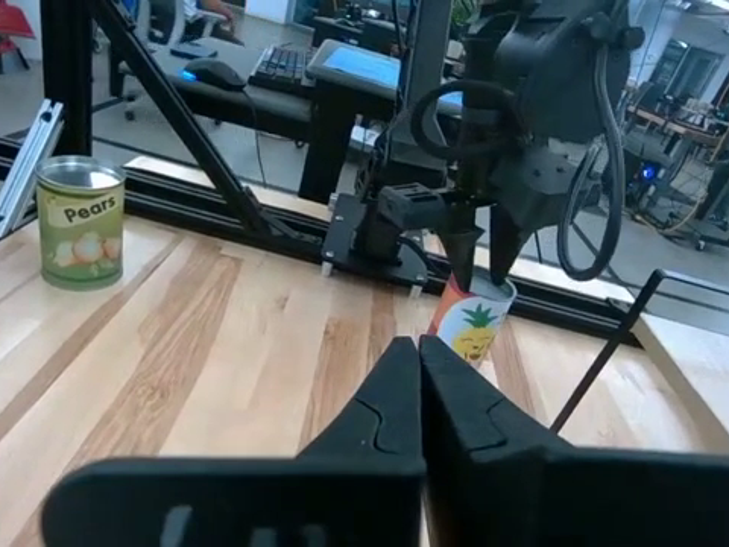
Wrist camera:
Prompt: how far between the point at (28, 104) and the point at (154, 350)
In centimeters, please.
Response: 343.7 cm or so.

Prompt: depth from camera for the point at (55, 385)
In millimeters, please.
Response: I'd estimate 344 mm.

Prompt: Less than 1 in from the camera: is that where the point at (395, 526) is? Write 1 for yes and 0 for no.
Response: 0

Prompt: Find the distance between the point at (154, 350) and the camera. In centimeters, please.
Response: Looks like 39.9 cm.

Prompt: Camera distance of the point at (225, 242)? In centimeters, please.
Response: The camera is 57.9 cm from the point at (225, 242).

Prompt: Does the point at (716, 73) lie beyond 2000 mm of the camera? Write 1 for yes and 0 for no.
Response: 1

